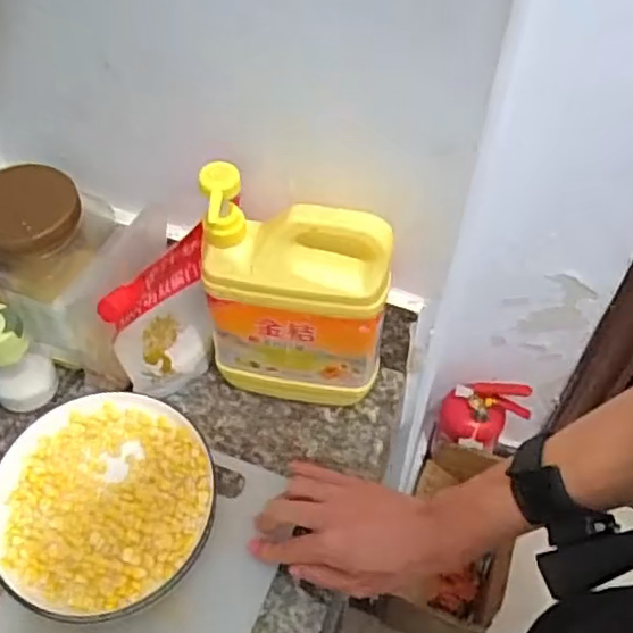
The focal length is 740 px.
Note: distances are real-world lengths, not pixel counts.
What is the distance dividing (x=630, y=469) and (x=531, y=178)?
666 mm

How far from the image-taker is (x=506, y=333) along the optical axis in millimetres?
1237

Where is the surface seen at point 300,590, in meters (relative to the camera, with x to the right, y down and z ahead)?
(-0.013, 0.222, 0.602)

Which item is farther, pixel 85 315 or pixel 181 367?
pixel 181 367

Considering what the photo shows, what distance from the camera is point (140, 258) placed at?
64.9cm

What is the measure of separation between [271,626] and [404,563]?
0.416ft

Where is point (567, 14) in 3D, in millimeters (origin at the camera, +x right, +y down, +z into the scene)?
(287, -345, 852)

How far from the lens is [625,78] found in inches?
38.34

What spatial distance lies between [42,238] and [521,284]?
29.35 inches

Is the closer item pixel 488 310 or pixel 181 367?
pixel 181 367

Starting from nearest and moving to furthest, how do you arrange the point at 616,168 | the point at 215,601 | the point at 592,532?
the point at 592,532 → the point at 215,601 → the point at 616,168

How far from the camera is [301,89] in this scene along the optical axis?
58.0 cm

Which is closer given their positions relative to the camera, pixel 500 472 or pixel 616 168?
pixel 500 472

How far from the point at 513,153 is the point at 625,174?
19.9 centimetres

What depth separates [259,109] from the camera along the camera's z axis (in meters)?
0.613

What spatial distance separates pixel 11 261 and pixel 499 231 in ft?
2.299

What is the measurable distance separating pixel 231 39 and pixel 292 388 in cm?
30.7

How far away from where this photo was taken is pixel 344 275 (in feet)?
1.840

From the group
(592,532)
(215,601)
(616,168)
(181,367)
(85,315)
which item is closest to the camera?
(592,532)

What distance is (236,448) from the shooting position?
0.680 m

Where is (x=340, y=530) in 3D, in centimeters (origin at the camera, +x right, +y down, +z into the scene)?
(1.8, 16.4, 56.9)

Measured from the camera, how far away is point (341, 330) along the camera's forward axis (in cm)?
59.8

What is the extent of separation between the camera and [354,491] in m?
0.585
